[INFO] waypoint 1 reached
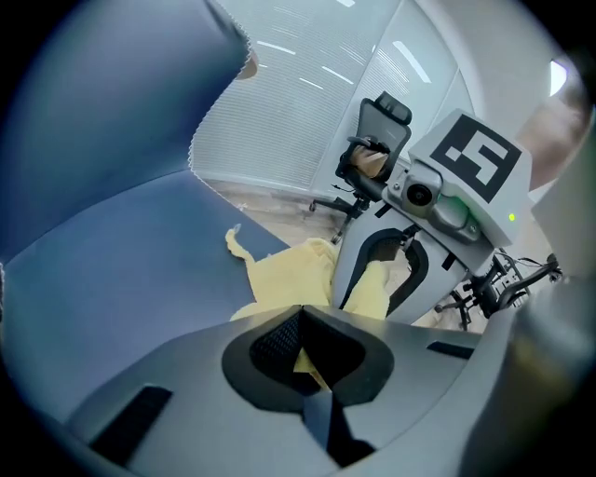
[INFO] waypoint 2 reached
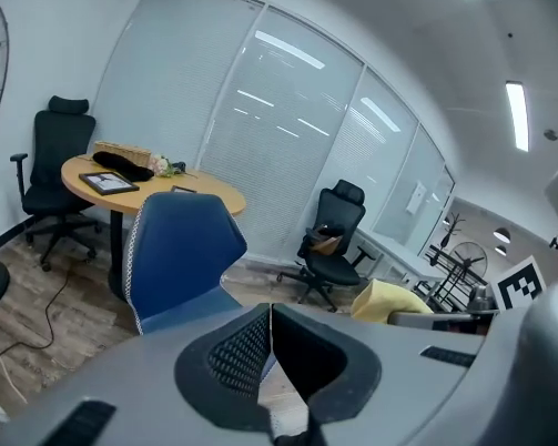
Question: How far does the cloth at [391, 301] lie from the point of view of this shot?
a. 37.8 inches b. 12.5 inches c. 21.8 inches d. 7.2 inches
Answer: d

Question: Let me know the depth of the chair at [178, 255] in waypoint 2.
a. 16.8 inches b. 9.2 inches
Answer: a

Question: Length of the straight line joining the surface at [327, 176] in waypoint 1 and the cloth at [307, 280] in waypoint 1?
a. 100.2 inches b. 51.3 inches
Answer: b

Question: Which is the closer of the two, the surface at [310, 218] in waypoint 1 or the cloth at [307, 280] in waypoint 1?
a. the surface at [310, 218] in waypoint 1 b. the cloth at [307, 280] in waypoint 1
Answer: b

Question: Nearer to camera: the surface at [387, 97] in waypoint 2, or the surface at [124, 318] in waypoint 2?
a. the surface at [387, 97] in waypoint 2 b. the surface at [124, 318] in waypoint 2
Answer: b

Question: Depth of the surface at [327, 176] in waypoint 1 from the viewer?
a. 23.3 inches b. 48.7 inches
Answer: b

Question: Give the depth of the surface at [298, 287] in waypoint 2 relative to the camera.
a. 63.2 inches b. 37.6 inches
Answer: a

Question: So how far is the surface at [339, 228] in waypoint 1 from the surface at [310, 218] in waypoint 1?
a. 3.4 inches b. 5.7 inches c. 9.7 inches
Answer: c

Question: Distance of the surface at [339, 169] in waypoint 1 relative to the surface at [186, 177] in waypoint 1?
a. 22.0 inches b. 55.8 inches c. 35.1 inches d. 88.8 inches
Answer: c

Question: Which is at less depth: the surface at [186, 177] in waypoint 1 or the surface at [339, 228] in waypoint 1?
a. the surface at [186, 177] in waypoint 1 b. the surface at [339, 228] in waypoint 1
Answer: a

